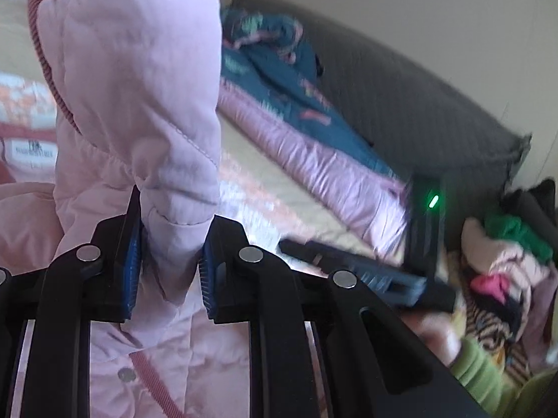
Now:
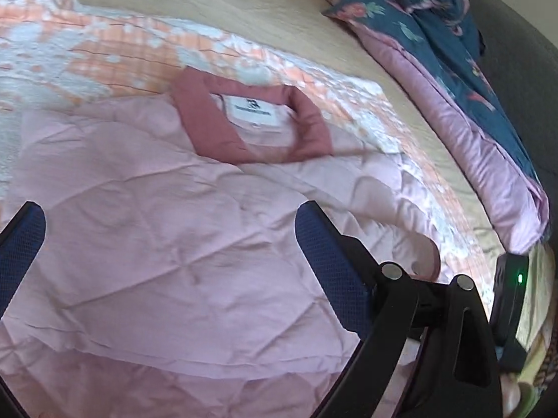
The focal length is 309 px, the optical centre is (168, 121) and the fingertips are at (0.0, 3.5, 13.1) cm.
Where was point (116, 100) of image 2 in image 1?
out of view
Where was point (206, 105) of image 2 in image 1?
out of view
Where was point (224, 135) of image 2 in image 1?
out of view
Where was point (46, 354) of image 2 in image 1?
out of view
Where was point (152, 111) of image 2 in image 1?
out of view
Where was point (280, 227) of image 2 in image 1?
[21, 245]
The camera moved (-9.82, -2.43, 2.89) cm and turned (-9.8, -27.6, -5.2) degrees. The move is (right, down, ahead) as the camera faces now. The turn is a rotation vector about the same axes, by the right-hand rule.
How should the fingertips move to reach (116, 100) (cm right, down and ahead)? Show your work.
Match in image 1: out of view, so can't triangulate
Estimated depth ≈ 37.4 cm
Right of the camera = (x - centre x) * depth / focal length = (116 - 168) * 37.4 / 309 = -6.3 cm
Down from the camera = (y - centre y) * depth / focal length = (100 - 121) * 37.4 / 309 = -2.5 cm
Offset = (right, down, depth) - fingertips = (-6.3, -2.5, 37.4) - (0.0, 3.5, 13.1) = (-6.3, -6.0, 24.3) cm
Between the fingers? no
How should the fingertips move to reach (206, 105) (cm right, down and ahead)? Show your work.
Match in image 1: out of view, so can't triangulate
Estimated depth ≈ 38.0 cm
Right of the camera = (x - centre x) * depth / focal length = (206 - 168) * 38.0 / 309 = 4.7 cm
Down from the camera = (y - centre y) * depth / focal length = (105 - 121) * 38.0 / 309 = -2.0 cm
Offset = (right, down, depth) - fingertips = (4.7, -2.0, 38.0) - (0.0, 3.5, 13.1) = (4.7, -5.5, 24.9) cm
Between the fingers? no
